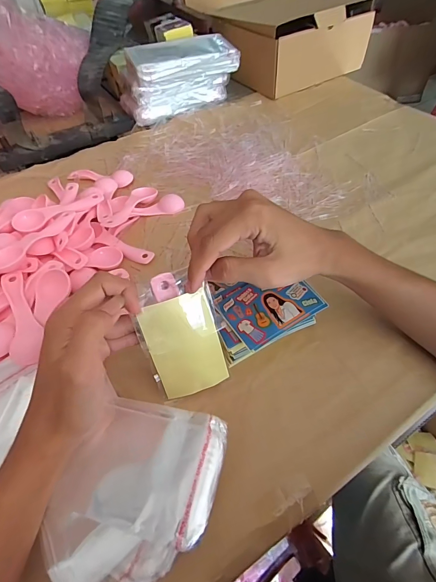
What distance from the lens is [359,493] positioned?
1.658 feet

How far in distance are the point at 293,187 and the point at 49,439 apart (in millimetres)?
406

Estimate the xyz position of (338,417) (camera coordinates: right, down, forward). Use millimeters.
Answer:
(109, 113, 292)

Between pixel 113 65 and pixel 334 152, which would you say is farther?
pixel 113 65

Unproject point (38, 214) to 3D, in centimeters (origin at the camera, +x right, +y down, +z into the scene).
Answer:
(-21.9, -9.4, 40.3)

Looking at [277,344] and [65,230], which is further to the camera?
[65,230]

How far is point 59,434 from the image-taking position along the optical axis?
0.711 ft

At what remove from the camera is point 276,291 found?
0.321m

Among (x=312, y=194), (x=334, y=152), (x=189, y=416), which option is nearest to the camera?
(x=189, y=416)

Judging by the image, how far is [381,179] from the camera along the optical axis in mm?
461

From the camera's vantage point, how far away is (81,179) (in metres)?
0.509

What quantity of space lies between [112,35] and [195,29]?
16.5cm

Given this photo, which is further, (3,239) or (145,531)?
(3,239)

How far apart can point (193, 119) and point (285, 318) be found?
473 millimetres

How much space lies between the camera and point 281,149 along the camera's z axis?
1.666 feet

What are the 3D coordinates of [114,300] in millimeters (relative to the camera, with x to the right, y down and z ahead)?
(-76, 7, 244)

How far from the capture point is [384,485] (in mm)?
517

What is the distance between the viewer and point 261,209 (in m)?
0.245

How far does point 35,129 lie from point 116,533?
70.7 cm

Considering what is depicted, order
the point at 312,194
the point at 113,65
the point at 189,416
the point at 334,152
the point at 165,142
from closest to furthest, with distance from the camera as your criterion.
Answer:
1. the point at 189,416
2. the point at 312,194
3. the point at 334,152
4. the point at 165,142
5. the point at 113,65

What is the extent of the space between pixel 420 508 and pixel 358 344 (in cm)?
40.2

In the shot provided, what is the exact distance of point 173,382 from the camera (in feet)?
0.968

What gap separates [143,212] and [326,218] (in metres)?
0.245
